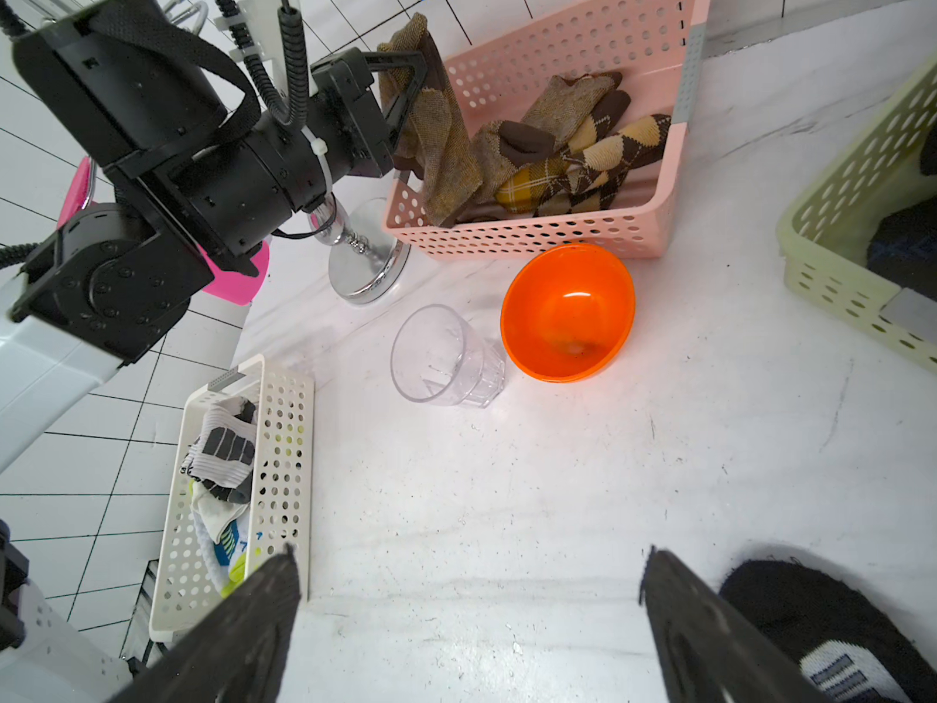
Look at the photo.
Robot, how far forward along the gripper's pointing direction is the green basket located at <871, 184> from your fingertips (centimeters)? about 21.4 cm
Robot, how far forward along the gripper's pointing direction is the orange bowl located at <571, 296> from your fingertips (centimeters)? about 27.8 cm
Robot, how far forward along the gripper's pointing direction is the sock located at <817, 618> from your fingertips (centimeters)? about 7.7 cm
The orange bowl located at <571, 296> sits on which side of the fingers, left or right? right
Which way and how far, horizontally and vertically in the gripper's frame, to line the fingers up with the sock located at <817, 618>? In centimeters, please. 20.1 cm right, then 14.1 cm down
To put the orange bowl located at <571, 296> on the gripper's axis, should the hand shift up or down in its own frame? down
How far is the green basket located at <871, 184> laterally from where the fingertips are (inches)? 10.3 in right
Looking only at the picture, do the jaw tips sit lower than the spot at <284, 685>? no
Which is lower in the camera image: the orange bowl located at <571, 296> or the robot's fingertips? the robot's fingertips
